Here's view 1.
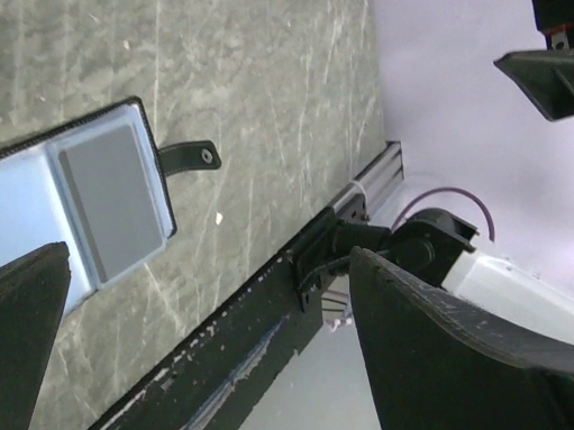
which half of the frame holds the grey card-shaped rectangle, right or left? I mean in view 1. left
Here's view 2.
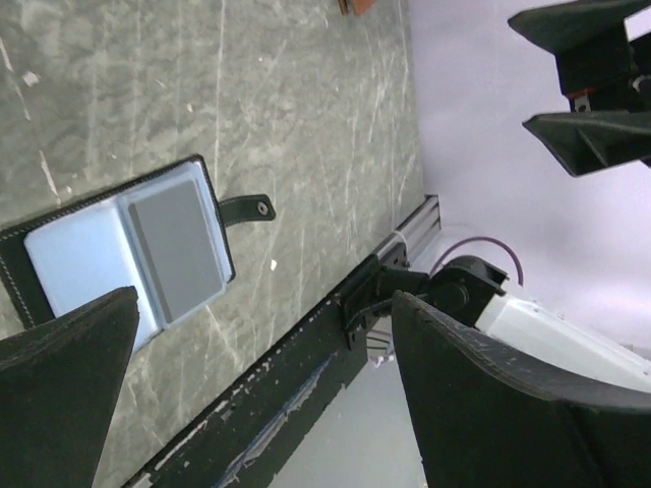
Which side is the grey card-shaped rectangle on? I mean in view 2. left
